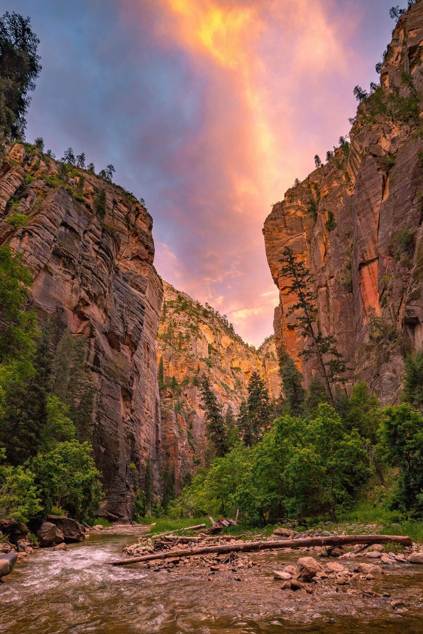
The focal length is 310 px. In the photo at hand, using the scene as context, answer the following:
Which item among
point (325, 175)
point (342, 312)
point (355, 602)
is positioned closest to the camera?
point (355, 602)

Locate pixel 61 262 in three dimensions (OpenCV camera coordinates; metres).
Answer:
(-19.92, -7.08, 40.81)

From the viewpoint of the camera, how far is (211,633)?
4.28m

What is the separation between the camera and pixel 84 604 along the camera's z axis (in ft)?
19.5

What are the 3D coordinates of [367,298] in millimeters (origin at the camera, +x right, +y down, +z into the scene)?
(20574, -2311, 41394)

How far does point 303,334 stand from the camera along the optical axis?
32.1 m

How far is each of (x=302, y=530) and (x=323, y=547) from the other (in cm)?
371

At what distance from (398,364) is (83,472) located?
3015cm

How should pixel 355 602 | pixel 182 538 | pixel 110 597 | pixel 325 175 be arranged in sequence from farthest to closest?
1. pixel 325 175
2. pixel 182 538
3. pixel 110 597
4. pixel 355 602

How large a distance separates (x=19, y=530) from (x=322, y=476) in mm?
15062

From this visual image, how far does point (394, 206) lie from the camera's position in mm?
37291

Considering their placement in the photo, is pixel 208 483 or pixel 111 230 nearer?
pixel 208 483

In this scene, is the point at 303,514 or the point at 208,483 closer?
the point at 303,514

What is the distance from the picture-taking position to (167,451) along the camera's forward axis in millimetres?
76666

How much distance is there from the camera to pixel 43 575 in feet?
28.0

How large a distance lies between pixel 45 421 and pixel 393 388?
31.0 metres

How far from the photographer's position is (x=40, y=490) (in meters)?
16.1

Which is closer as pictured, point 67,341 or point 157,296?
point 67,341

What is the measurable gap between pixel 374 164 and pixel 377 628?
51.3 meters

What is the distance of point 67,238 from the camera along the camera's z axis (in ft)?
142

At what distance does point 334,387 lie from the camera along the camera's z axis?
44543 mm

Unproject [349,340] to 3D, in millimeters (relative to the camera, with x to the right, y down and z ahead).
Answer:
(20721, 3632, 46759)

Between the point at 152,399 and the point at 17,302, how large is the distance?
179 feet
